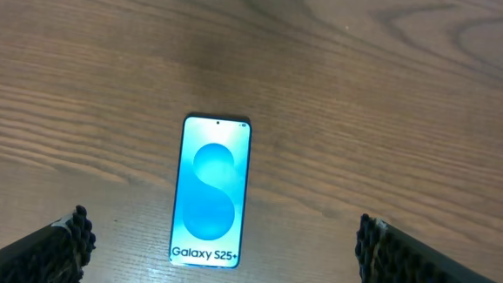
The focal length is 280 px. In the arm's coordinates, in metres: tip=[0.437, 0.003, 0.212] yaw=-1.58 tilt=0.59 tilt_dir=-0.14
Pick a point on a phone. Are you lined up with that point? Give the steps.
Phone: pixel (213, 163)
Spot straight below the gripper: (208, 189)
Offset right in the image ≈ 0.006 m
Offset up in the image ≈ 0.027 m
Image right, in the arm's axes = (cos(yaw), sin(yaw)) = (cos(-1.58), sin(-1.58)) = (-0.009, -1.000)
Image up, in the arm's axes = (-sin(yaw), cos(yaw)) = (1.000, -0.009)
Move = offset right * image right + offset up * image up = 0.006 * (-0.009, -1.000) + 0.027 * (1.000, -0.009) = (0.027, -0.006) m
Target = tip + move = (0.437, 0.003) + (0.027, -0.006) = (0.464, -0.003) m
Distance to move = sqrt(0.027^2 + (-0.006)^2) = 0.028 m
Lined up (within 0.02 m)? 0.028 >= 0.02, so no
